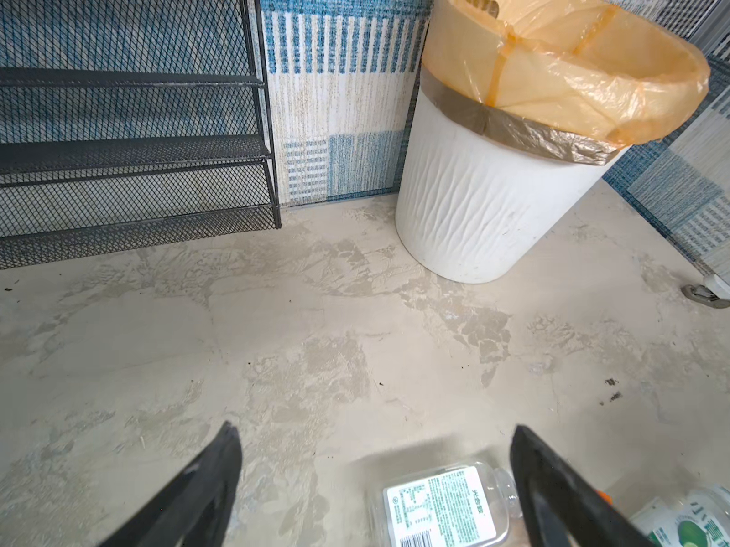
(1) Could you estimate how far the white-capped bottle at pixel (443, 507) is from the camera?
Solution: ~28.5 centimetres.
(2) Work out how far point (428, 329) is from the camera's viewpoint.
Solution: ~42.5 centimetres.
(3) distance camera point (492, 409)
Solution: ~37.7 centimetres.
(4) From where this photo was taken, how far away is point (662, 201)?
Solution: ~65.1 centimetres.
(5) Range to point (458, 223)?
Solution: ~38.3 centimetres.
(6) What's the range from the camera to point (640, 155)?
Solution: ~66.9 centimetres.
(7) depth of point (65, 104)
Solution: ~33.4 centimetres.
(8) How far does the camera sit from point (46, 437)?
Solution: ~31.1 centimetres.
